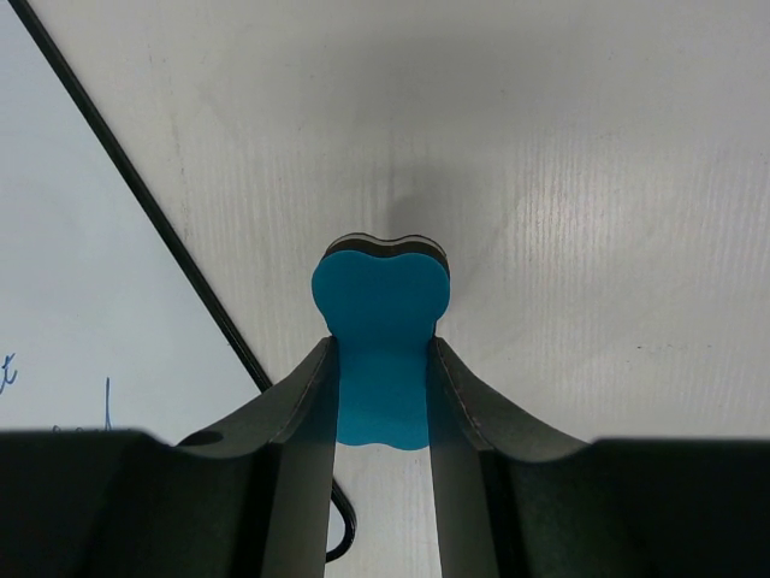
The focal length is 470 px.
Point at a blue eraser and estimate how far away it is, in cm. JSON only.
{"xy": [380, 292], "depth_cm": 13.7}
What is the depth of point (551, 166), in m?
0.196
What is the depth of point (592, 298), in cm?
20.6
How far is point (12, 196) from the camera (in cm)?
24.1
